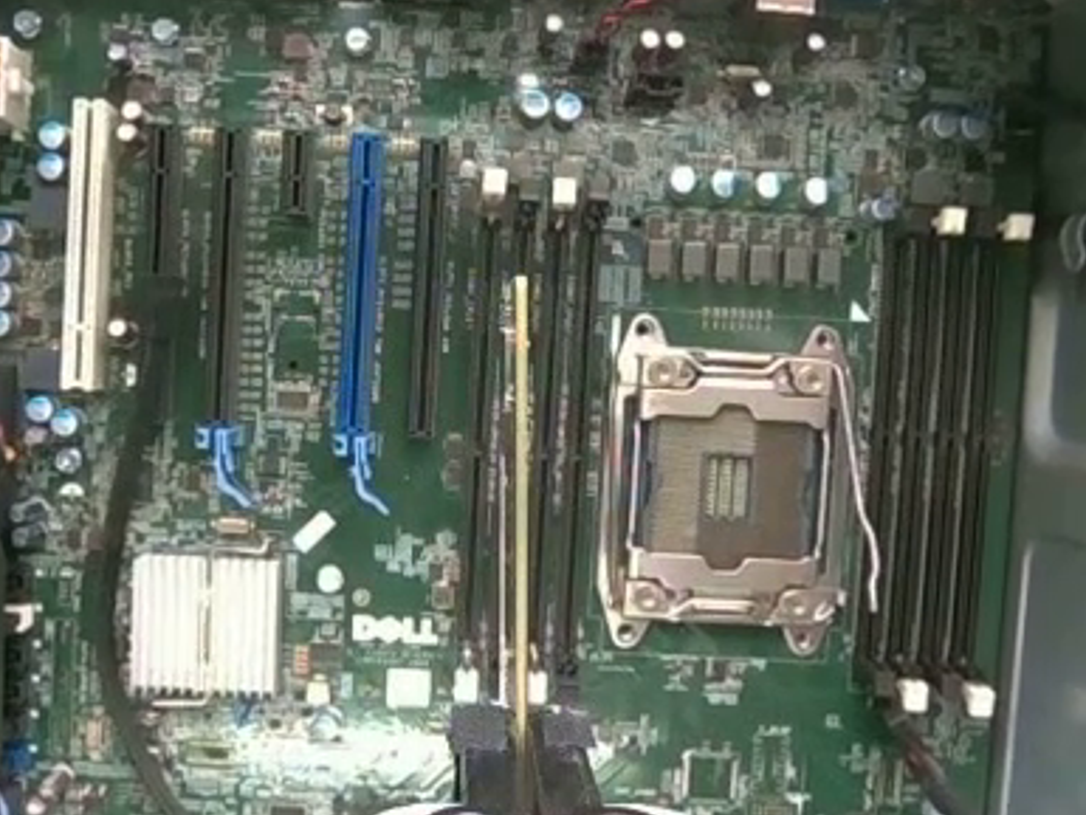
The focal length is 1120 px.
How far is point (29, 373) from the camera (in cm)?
33.6
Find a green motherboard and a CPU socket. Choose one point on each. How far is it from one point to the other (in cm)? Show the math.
Green motherboard: at (695, 170), depth: about 34.1 cm
CPU socket: at (731, 466), depth: about 34.3 cm
Difference across the image: about 9.2 cm
Depth difference = 34.3 - 34.1 = 0.2 cm
Straight-line distance = sqrt(difference across the image^2 + depth difference^2) = sqrt(9.2^2 + 0.2^2) = 9.2 cm
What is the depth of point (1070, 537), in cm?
31.9
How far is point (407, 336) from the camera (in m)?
0.34
